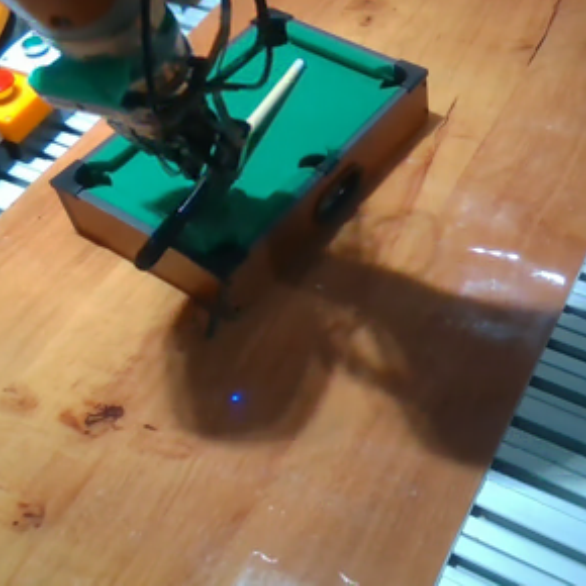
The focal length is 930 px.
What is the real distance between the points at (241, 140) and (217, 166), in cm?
6.0
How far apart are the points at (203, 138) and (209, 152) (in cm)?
3.2
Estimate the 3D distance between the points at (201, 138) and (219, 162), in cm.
5.0
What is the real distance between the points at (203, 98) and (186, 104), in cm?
2.7
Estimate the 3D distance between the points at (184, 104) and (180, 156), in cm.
13.1
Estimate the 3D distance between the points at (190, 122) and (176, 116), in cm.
2.0
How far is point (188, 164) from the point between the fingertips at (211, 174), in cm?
2.5
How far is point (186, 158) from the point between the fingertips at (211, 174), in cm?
3.1
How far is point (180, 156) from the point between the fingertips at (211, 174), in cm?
4.1
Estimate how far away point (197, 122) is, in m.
0.810
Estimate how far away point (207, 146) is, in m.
0.867
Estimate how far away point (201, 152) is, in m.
0.855
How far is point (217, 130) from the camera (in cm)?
83.0
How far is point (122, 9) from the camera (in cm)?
64.8
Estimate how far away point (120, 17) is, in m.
0.653
